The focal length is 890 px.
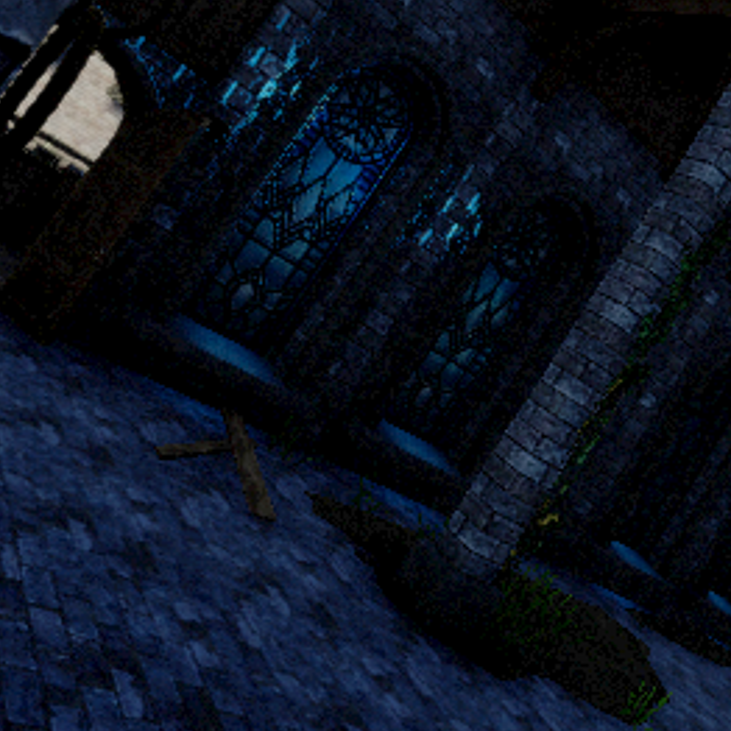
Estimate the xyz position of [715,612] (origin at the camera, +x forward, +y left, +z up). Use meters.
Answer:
(15.85, -6.36, -4.39)

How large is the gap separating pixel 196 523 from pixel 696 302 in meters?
9.21

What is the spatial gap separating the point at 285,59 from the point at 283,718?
6.76m

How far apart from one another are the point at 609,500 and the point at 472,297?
14.5ft

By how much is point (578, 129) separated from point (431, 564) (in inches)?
248

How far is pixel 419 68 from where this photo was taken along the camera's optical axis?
33.6 ft

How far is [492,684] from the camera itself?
7710mm

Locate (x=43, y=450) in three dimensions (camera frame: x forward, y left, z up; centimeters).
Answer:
(698, 216, -52)

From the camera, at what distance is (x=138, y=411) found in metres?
9.14

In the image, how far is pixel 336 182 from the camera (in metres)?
10.9

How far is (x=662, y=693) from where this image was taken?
1050cm

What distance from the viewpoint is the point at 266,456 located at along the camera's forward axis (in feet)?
33.9

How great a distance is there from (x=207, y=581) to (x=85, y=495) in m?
1.02

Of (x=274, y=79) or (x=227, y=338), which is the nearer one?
(x=274, y=79)

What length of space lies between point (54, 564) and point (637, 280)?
5.09 metres

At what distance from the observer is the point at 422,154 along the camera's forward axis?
1074cm

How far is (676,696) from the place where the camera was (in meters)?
10.9

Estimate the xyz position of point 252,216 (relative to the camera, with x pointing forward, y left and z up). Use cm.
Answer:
(1066, 122, 179)

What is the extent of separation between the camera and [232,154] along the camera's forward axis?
9.90m

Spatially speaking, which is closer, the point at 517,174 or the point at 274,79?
the point at 274,79
